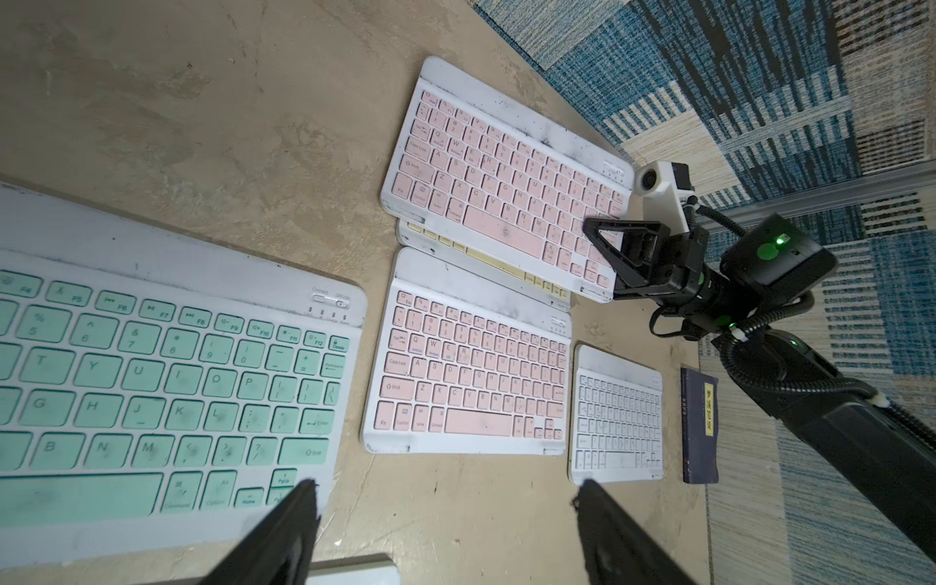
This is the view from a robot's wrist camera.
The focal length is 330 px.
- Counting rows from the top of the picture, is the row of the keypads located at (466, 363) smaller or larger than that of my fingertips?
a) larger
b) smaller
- b)
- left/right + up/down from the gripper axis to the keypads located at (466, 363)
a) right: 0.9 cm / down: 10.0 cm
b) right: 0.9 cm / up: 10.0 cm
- a)
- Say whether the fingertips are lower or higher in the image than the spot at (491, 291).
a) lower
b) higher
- a)
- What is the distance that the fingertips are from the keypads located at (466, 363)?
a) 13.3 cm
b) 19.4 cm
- b)
